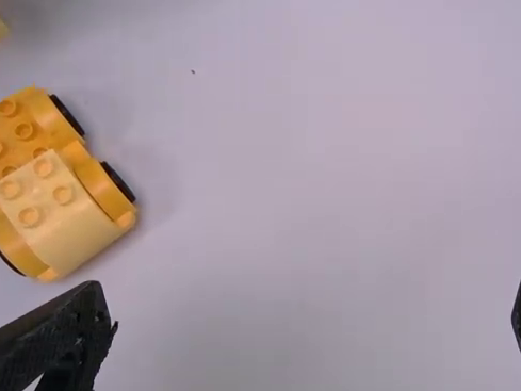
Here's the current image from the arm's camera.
Please report the left/right offset of the pale yellow block located at (60, 222) from the gripper.
11.3 cm to the left
how far do I still have to push forward to be even with the pale yellow block located at (60, 222)
About 8.3 cm
